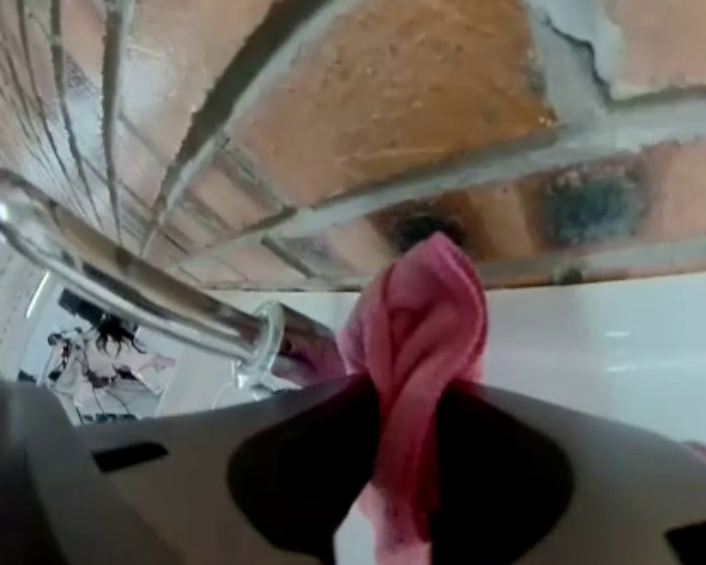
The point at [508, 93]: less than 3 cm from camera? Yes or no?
No
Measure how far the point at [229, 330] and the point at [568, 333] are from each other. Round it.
16 cm
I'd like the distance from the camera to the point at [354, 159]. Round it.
8 cm
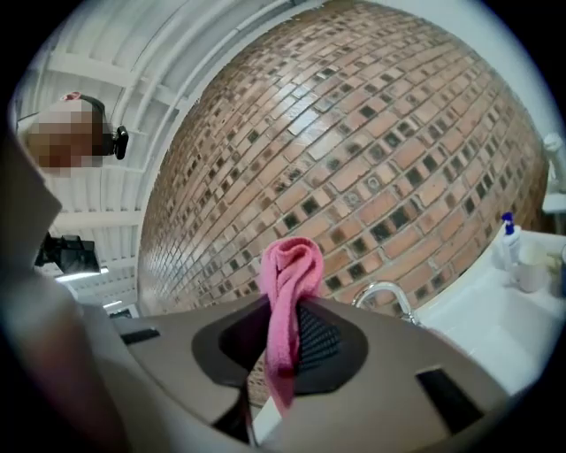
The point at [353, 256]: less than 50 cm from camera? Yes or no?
Yes
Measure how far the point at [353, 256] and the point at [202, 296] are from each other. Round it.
88 cm
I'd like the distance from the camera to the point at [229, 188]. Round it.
55 cm
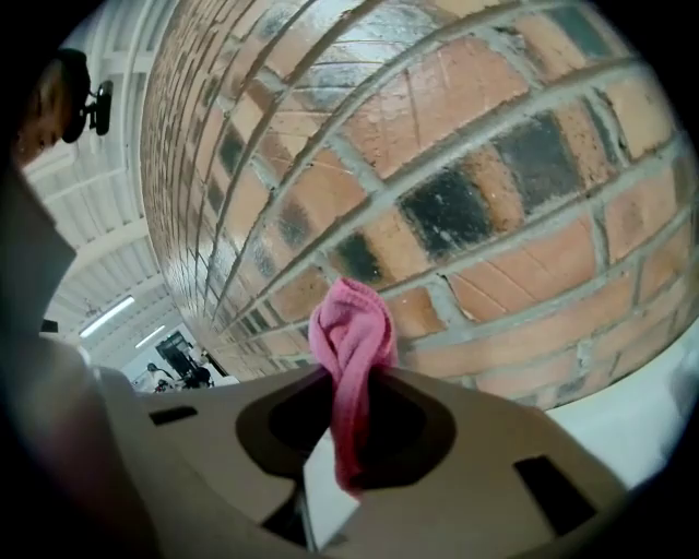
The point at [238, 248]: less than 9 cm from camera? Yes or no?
No
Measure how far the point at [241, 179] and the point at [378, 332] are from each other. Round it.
20 cm
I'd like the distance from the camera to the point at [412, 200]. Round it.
9 cm
